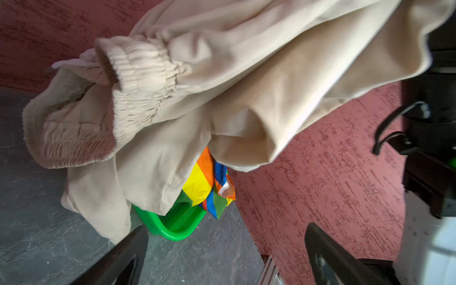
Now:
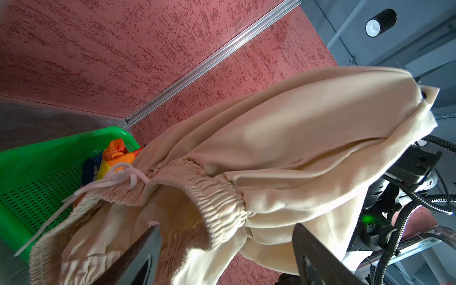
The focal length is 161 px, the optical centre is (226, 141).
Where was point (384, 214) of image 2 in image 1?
out of view
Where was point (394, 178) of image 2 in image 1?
moved
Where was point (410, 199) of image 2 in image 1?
out of view
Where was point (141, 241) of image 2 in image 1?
on the gripper
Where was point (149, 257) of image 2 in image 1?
on the gripper
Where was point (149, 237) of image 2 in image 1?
on the gripper
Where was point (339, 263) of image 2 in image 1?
on the gripper
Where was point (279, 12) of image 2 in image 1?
out of view
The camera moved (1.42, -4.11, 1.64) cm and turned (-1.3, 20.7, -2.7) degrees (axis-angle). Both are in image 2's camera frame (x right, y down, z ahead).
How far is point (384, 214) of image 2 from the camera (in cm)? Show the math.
Same point in image 1: out of view, so can't triangulate
Depth by eye ≈ 26.7 cm
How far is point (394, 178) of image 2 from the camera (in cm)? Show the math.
Same point in image 1: it moved, so can't triangulate
Depth by eye ≈ 18.6 cm
